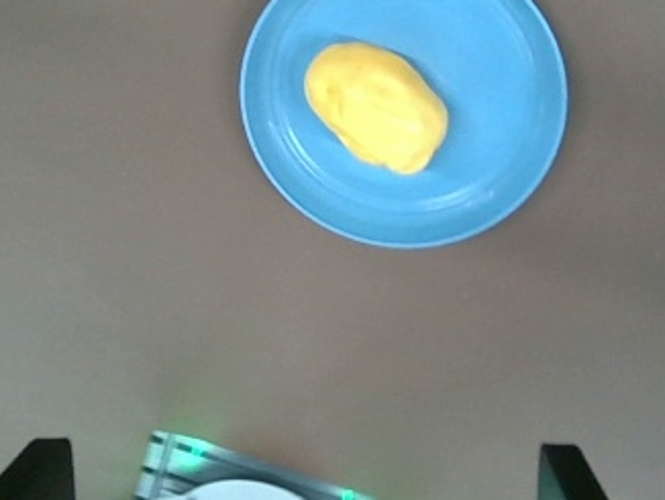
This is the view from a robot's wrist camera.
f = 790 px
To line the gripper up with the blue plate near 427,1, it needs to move 0.050 m right.
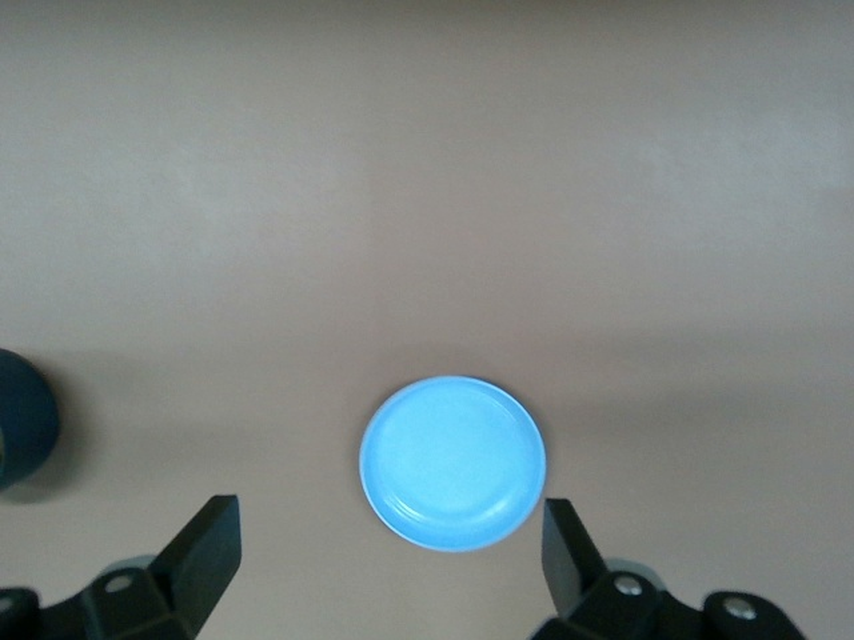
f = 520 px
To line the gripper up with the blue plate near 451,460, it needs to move 0.038 m right.
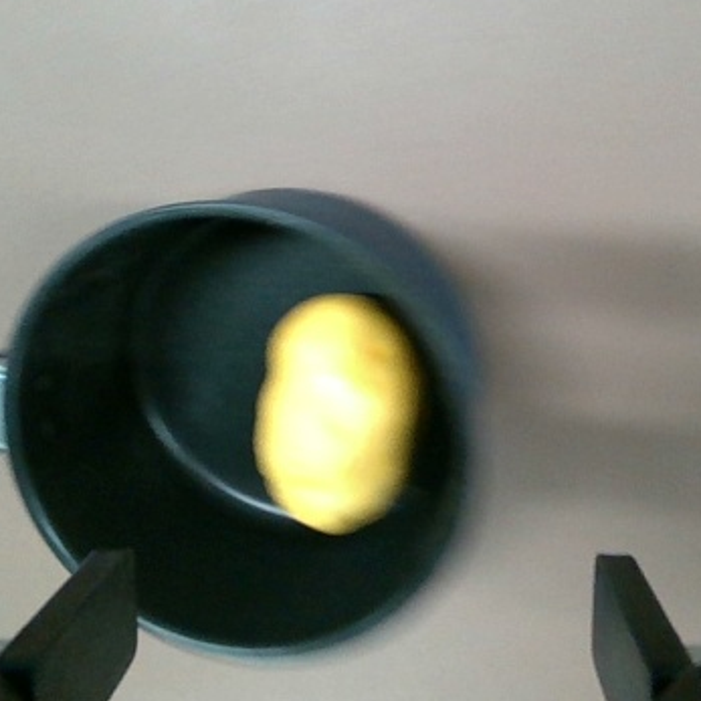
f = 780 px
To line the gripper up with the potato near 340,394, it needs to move 0.018 m left.
